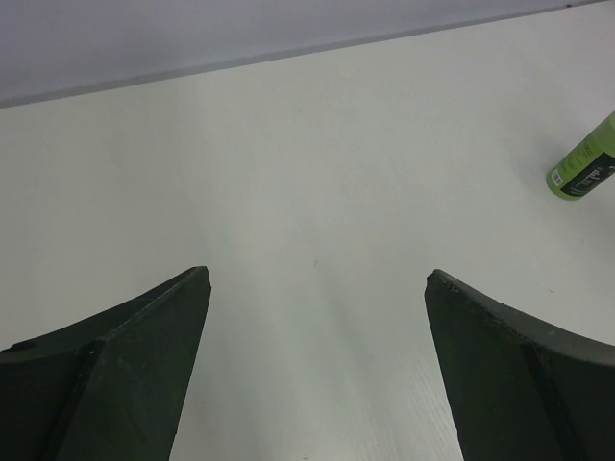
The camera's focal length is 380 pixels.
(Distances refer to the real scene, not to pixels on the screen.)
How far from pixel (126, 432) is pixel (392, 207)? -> 15.2 inches.
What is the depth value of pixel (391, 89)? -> 21.0 inches.
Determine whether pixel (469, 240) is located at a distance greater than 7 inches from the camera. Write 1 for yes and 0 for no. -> 1
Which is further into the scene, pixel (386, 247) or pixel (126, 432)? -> Pixel (386, 247).
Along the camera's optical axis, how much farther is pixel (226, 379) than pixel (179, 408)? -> 8.5 inches.
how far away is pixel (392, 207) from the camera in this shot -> 17.3 inches.
